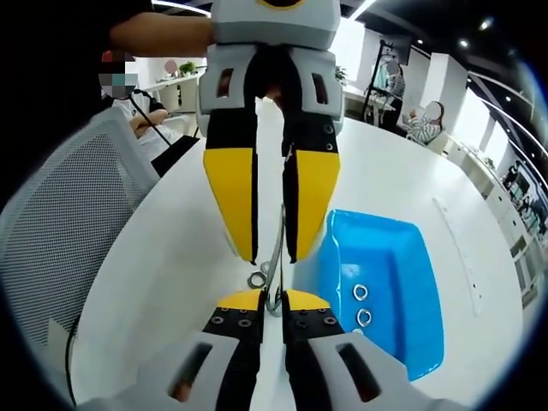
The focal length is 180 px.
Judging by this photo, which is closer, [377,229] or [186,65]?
[377,229]

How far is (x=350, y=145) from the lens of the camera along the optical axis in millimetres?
425

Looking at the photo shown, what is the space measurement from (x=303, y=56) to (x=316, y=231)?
0.342 ft

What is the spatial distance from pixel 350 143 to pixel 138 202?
501mm

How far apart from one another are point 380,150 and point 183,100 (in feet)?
11.677

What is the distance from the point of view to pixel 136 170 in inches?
8.92

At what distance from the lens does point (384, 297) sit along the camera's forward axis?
0.158 meters

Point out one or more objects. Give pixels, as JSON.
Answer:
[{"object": "tweezers", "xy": [278, 252]}]

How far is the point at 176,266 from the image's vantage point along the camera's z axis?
167mm

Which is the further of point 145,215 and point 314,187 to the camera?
point 145,215

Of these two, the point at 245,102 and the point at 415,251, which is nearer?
the point at 245,102

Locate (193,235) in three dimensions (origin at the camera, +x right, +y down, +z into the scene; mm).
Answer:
(-97, 31, 197)

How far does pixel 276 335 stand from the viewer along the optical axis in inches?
5.24

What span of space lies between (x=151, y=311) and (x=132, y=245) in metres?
0.092

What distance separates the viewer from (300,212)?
0.240ft

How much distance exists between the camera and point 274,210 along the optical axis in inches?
9.42

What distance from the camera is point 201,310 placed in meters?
0.141

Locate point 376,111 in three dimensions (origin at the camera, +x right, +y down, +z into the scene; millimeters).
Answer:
(1237, -1192, 1720)
